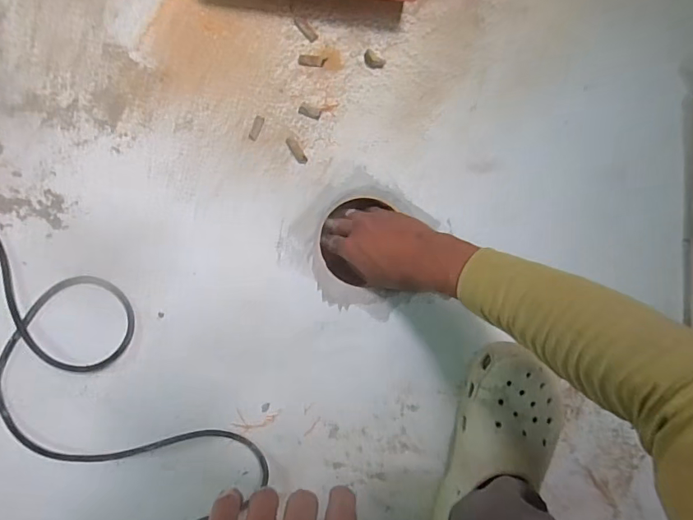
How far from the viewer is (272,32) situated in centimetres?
50.8

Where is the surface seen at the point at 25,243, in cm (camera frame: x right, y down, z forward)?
(-34.4, -1.7, 47.6)

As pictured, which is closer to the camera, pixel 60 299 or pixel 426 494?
pixel 60 299

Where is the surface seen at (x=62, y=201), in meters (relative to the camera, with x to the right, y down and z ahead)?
(-0.306, -0.062, 0.483)

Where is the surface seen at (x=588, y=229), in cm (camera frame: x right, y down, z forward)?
(28.8, -3.6, 56.9)

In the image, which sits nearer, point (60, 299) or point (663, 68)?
point (60, 299)

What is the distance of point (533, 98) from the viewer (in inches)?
21.66

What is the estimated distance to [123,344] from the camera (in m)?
0.486

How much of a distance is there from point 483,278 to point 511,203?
182 mm

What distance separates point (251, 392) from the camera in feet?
1.676

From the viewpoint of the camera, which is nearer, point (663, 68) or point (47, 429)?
point (47, 429)

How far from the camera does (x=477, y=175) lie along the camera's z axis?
1.743 ft

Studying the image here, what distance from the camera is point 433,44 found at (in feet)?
1.751

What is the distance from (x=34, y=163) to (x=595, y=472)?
735 millimetres

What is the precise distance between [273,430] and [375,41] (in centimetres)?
45.3

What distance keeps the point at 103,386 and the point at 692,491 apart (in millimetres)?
505

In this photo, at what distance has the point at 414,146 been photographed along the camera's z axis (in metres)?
0.529

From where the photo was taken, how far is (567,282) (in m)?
0.379

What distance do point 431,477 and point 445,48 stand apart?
49.1 cm

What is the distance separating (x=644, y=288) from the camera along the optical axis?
1.875 ft

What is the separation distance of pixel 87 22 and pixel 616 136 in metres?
0.612
